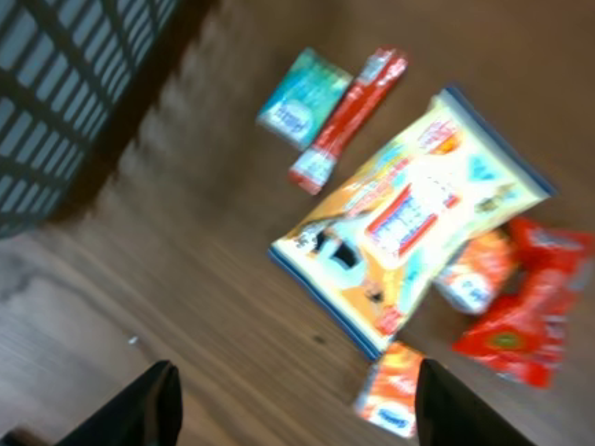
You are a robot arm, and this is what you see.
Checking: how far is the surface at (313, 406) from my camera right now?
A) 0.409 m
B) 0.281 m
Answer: A
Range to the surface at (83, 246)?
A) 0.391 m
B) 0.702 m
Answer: A
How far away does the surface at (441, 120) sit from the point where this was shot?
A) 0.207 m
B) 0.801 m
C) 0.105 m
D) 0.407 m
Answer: D
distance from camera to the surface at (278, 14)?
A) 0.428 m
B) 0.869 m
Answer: A
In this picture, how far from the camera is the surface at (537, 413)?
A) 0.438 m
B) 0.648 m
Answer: A
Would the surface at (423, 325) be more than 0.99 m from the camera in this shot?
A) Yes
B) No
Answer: B
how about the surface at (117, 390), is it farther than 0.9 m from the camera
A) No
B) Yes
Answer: A
